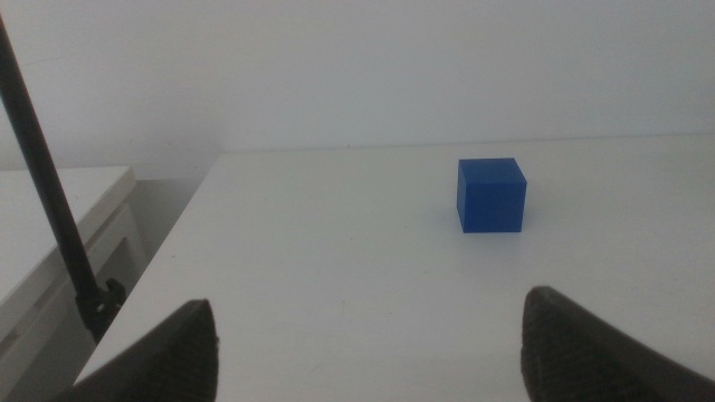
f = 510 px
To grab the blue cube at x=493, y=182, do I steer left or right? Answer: Should be right.
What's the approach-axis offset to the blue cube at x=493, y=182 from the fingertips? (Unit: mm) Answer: Roughly 313 mm.
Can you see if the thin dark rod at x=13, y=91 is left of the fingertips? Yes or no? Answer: yes
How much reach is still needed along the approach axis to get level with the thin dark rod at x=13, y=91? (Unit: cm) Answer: Roughly 29.2 cm ahead of the tips.
